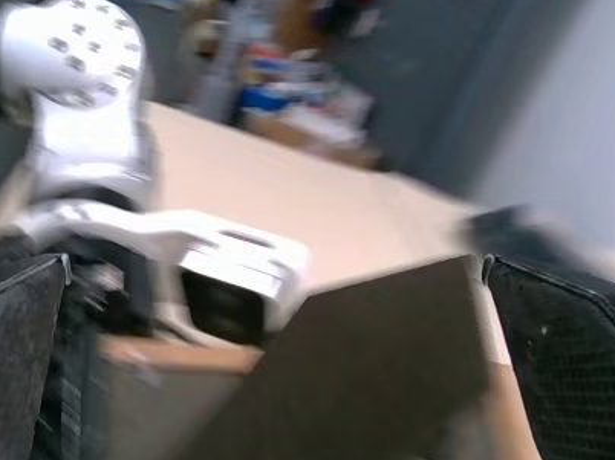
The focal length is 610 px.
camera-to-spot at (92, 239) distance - 227mm
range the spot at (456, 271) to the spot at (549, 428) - 48mm
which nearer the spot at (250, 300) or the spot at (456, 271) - The spot at (456, 271)
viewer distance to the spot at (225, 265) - 219mm
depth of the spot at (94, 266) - 221mm
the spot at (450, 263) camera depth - 131mm
